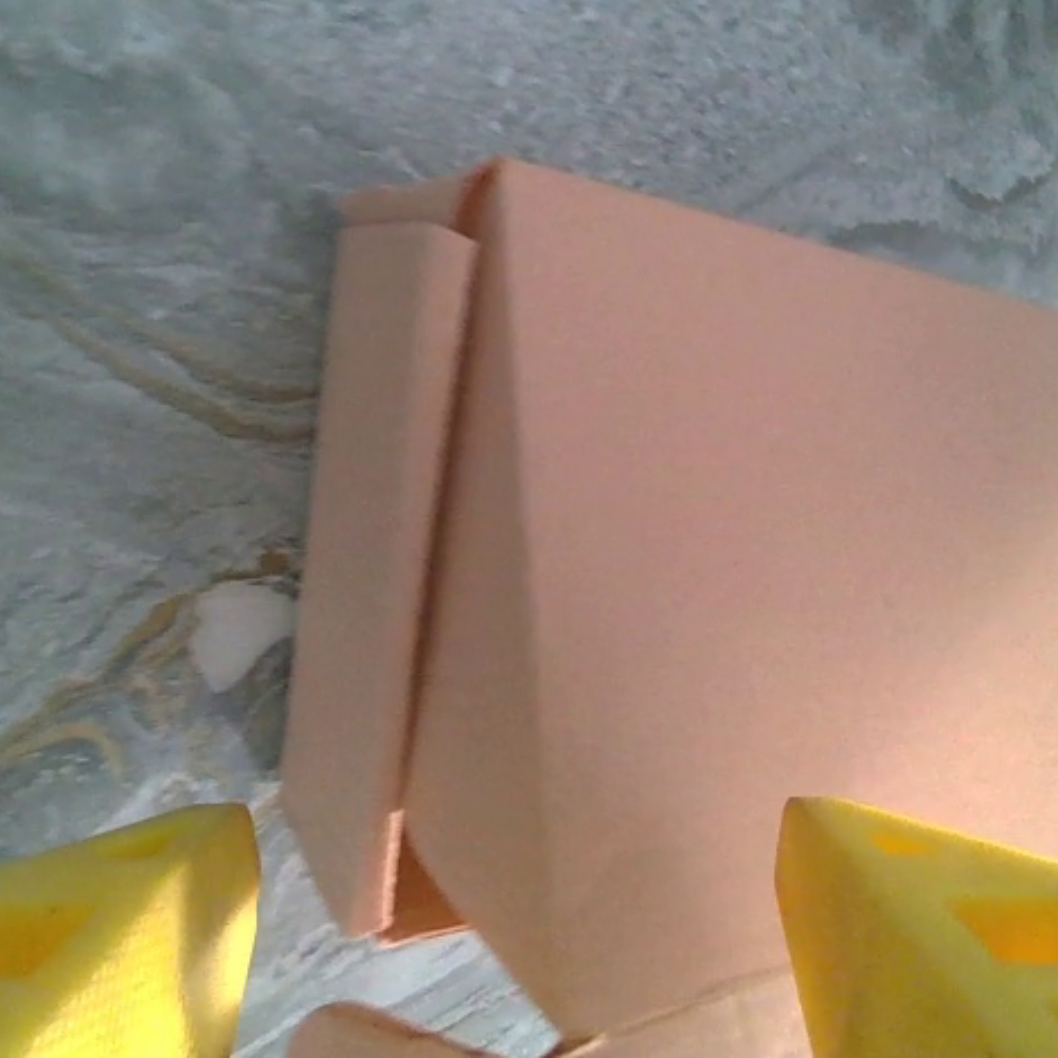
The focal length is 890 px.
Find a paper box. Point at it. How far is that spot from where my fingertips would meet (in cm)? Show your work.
Where the fingertips would meet: pixel (514, 851), depth ≈ 9.3 cm
Paper box: pixel (712, 516), depth ≈ 11.8 cm
Forward = object depth - fingertip depth = 11.8 - 9.3 = 2.5 cm
Right of the fingertips ≈ 2.7 cm
Down from the fingertips ≈ -3.5 cm
Total distance = √(forward² + right² + down²) = √(2.5² + 2.7² + (-3.5)²) = 5.1 cm
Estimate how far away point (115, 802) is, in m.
0.147
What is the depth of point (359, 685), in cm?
12.8
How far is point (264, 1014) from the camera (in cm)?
17.5
